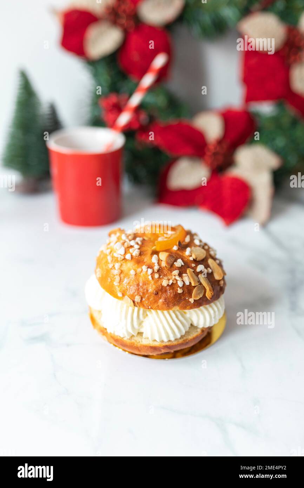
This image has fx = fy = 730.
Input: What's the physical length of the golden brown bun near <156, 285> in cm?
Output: 8.9 centimetres
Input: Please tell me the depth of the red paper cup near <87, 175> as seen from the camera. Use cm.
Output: 64.5 centimetres
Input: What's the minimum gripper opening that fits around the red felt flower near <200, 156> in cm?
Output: 11.6 centimetres
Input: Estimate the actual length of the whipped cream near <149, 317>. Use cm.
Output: 9.0 centimetres
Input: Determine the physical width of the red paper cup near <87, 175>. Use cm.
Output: 6.3 centimetres
